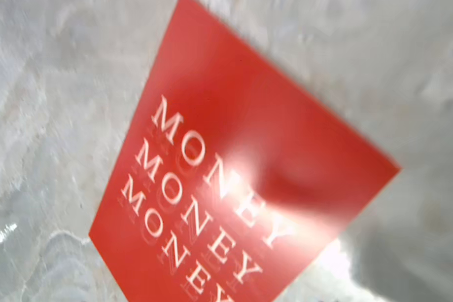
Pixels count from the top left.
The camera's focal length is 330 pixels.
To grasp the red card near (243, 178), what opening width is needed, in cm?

Somewhere near 9.4 centimeters.

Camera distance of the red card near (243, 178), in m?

0.126 meters, roughly.

